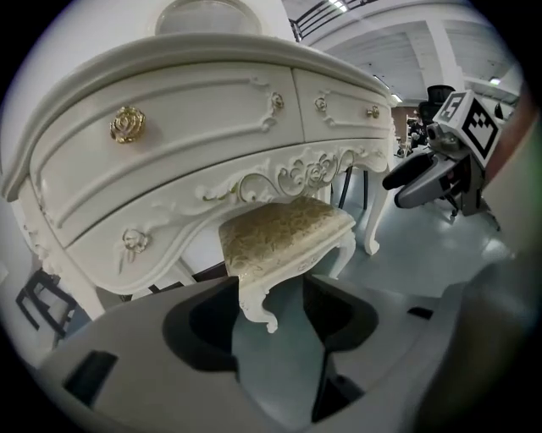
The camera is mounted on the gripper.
Give me the range from the camera to point x=276, y=102. 0.093 m
Estimate the camera's range to the gold-patterned cushion @ x=283, y=233. 0.213 m
Between point x=378, y=143 and point x=297, y=312, what's closest to the camera? Point x=378, y=143
Relative to the camera, is point x=323, y=294 farther off than point x=382, y=227? No
Give me the depth of point x=292, y=215. 0.250 m
I want to know how far point x=299, y=271 is from the camera. 0.200 m
